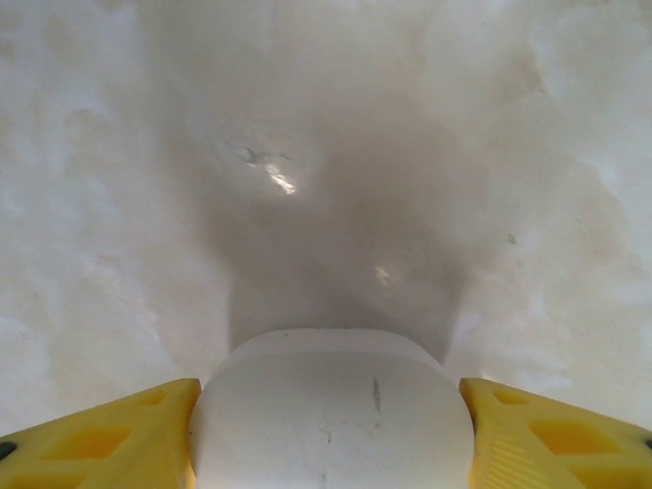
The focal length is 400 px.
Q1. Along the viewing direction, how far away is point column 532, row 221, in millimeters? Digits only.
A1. 102

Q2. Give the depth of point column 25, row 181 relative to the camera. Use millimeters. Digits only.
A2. 101

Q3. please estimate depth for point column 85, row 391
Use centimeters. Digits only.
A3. 10.6

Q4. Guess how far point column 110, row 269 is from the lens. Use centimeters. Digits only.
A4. 10.3

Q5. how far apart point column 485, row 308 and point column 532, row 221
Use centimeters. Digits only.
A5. 2.5

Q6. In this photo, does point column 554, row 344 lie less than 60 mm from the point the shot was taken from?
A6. no

